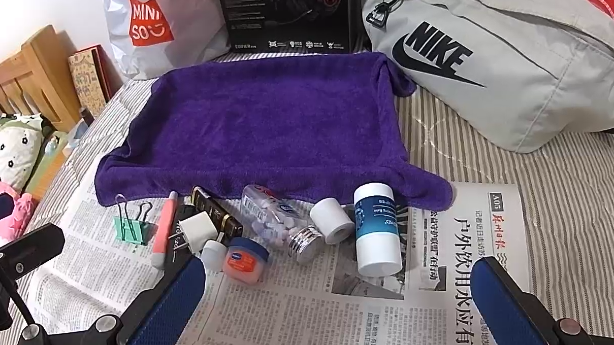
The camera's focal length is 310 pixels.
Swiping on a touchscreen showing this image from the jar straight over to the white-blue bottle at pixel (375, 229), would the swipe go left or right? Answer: right
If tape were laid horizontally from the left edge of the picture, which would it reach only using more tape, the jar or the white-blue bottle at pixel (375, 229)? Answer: the white-blue bottle
